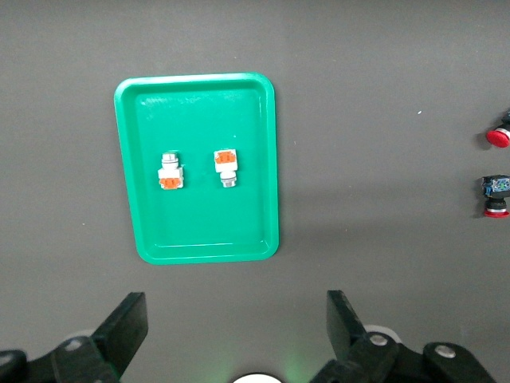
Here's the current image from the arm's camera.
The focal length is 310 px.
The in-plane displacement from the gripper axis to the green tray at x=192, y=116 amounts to 0.103 meters left and 0.166 meters up.
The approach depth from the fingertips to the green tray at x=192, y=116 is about 0.389 meters.
